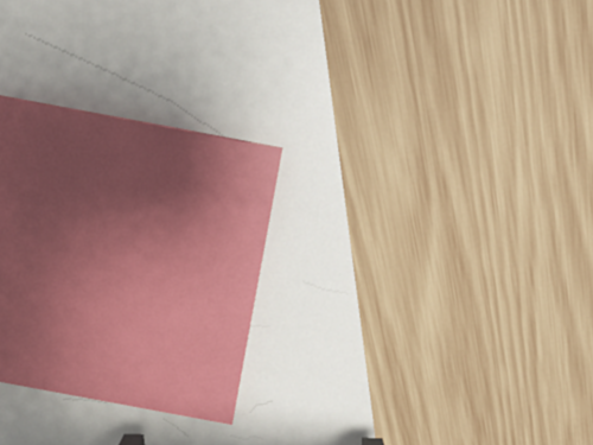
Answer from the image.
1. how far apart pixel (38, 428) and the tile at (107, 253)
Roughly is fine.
The 3D distance between pixel (38, 428) and the tile at (107, 253) comes to 7 cm.
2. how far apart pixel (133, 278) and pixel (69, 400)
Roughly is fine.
The 3D distance between pixel (133, 278) and pixel (69, 400) comes to 5 cm.
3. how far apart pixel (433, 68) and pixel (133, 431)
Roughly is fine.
The 3D distance between pixel (433, 68) and pixel (133, 431) comes to 13 cm.
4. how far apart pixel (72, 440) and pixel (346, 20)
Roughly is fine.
The 3D distance between pixel (72, 440) and pixel (346, 20) comes to 14 cm.
